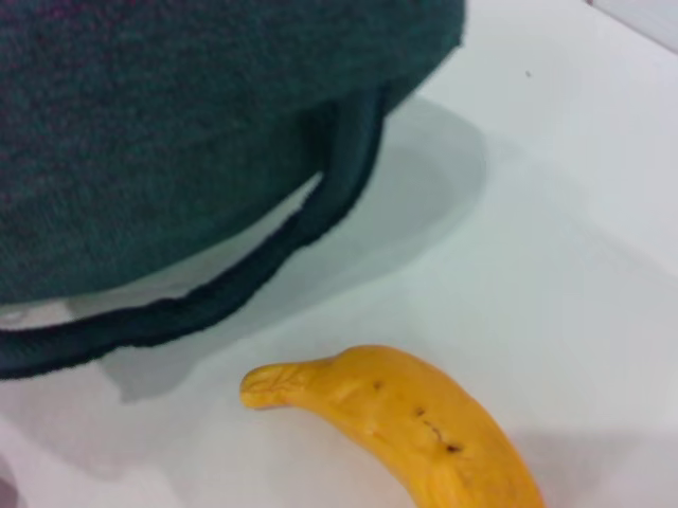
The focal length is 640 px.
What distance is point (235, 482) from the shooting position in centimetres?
21.5

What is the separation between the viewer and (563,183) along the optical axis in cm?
29.2

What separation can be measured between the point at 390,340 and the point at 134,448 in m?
0.099

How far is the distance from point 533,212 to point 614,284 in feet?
0.151

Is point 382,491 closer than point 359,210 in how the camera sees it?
Yes

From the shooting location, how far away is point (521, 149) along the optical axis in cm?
30.5

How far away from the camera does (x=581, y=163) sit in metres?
0.299

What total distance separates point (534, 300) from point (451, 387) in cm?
7.2

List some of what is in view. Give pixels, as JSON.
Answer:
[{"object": "dark strap", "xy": [266, 266]}]

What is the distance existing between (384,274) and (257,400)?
0.247 feet

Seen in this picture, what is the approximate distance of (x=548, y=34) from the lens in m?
0.353

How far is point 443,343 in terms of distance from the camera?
24.5cm

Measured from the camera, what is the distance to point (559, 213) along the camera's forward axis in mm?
282

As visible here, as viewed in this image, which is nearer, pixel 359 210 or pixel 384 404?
pixel 384 404

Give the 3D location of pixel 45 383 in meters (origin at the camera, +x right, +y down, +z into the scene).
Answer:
(-0.109, 0.046, 0.234)

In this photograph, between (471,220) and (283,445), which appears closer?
(283,445)

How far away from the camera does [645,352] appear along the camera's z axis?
244mm

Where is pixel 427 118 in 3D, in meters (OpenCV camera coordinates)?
(0.040, -0.069, 0.318)
